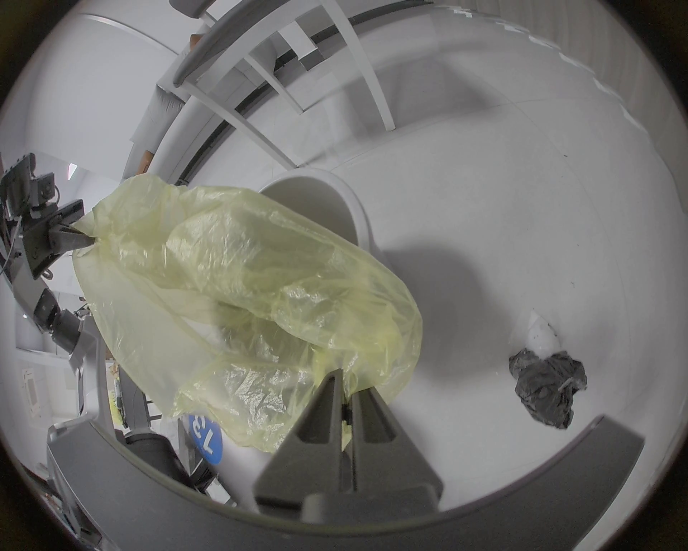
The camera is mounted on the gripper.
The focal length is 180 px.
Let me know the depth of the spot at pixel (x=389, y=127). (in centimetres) About 40.4 cm.
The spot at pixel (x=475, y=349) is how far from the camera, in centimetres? It's roughly 26.2 cm from the lens.
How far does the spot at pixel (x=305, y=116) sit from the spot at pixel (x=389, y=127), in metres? They're about 0.449 m apart.
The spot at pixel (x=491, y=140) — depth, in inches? Its depth is about 11.3 in.
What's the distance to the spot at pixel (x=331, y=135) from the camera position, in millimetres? It's 516 mm away.
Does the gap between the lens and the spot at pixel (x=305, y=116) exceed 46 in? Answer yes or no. no
